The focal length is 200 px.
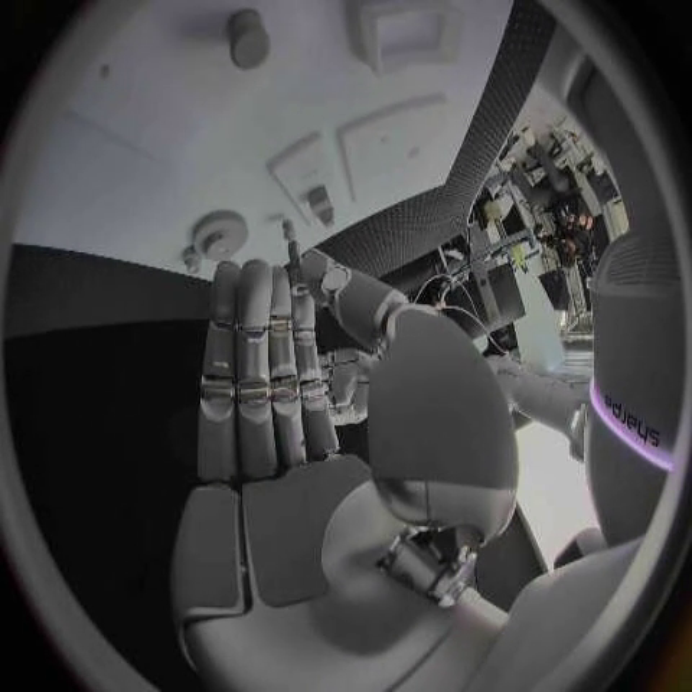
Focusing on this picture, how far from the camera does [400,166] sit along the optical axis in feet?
0.643

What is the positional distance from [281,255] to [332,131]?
0.186 metres

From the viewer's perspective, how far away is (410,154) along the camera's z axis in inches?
7.02

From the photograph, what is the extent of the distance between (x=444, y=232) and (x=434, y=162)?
358mm

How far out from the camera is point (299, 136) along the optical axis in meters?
0.123

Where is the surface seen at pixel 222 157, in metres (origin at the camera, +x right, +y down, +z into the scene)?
(-0.092, -0.117, 0.107)

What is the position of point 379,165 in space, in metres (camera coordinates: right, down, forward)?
(0.045, -0.165, 0.184)

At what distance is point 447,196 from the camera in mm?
309

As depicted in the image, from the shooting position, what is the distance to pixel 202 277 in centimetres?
22.8

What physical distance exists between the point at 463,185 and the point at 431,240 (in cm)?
24.6

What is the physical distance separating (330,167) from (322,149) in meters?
0.026

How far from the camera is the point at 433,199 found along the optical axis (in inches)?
12.08

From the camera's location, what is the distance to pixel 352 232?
1.088ft

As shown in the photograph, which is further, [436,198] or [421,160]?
[436,198]

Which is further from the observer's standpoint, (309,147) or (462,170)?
(462,170)

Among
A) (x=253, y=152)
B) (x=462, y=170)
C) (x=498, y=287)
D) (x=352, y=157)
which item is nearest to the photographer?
(x=253, y=152)

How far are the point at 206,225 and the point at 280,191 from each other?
79mm

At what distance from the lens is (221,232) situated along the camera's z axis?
0.163 meters

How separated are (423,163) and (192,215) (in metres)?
0.272

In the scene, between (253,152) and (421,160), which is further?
(421,160)

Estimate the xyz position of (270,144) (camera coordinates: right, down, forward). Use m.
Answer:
(-0.057, -0.130, 0.120)

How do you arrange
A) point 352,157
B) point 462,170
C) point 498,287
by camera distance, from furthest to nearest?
point 498,287
point 462,170
point 352,157

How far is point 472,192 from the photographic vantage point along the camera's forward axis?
1.026 ft
